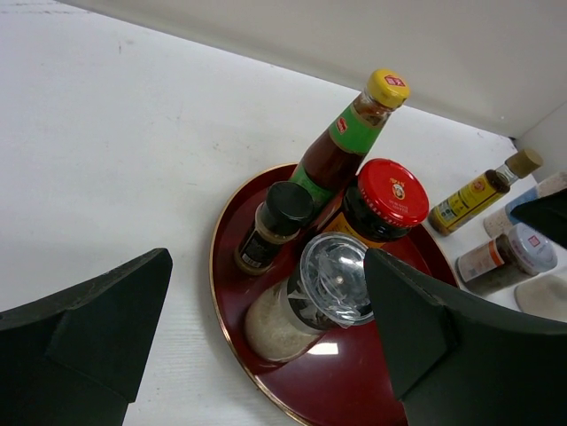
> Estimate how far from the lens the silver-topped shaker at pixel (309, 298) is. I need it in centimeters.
20.6
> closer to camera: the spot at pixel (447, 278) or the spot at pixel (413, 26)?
spot at pixel (447, 278)
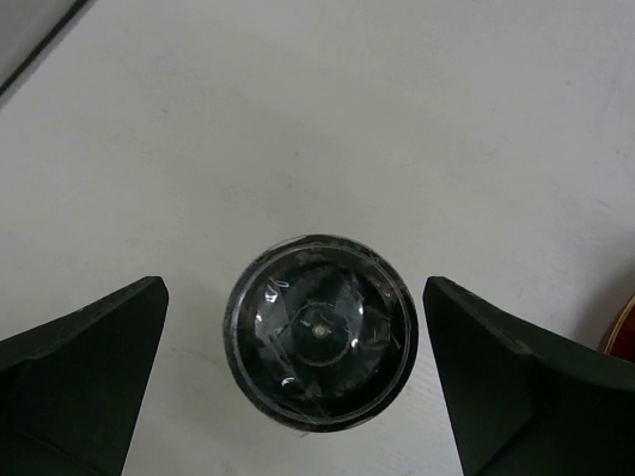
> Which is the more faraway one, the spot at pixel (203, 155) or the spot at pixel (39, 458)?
spot at pixel (203, 155)
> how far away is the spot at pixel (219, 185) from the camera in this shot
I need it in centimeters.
30.6
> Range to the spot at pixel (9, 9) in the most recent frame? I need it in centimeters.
35.8
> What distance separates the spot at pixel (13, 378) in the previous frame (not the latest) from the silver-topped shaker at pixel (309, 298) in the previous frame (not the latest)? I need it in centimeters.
15.9
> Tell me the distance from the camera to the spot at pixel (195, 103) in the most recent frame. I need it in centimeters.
32.5
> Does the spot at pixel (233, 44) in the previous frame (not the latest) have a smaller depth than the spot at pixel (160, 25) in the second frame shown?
No.
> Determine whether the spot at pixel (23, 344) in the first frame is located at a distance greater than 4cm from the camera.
Yes.
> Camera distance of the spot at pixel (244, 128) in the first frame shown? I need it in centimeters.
45.8
